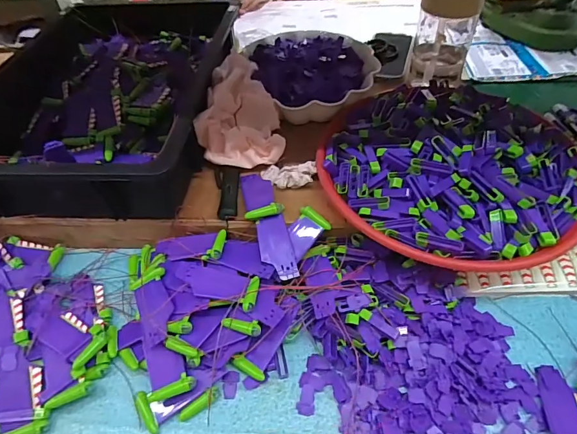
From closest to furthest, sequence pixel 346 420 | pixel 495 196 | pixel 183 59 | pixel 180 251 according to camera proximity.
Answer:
1. pixel 346 420
2. pixel 495 196
3. pixel 180 251
4. pixel 183 59

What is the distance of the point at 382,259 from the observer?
445 millimetres

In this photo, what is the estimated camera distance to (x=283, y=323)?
41.3cm

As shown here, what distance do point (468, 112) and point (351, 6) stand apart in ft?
2.23

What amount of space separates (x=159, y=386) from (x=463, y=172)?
15.29 inches

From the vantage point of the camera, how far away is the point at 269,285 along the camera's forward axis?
17.00 inches

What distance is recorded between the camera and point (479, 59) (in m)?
0.80

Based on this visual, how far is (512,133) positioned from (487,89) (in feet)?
1.14

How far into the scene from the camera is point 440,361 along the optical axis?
38.3 centimetres

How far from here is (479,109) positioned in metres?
0.49

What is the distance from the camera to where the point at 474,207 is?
41.2 centimetres

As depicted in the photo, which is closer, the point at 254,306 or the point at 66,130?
the point at 254,306

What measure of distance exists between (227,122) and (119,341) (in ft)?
1.01

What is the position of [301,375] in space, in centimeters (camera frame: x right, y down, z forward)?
(1.3, 16.4, 40.1)

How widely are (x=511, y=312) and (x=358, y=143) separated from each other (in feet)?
0.86

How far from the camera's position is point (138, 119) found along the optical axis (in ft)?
1.78

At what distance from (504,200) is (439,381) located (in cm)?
20.2

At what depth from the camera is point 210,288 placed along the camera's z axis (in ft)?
1.35

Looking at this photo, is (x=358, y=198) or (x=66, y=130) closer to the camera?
(x=358, y=198)

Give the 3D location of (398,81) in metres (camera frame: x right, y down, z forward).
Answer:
(0.185, -0.228, 0.645)

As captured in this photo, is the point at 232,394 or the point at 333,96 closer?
the point at 232,394

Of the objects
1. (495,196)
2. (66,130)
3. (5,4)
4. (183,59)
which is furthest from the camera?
(5,4)

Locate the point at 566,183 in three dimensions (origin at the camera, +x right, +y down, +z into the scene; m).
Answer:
(0.321, -0.039, 0.440)
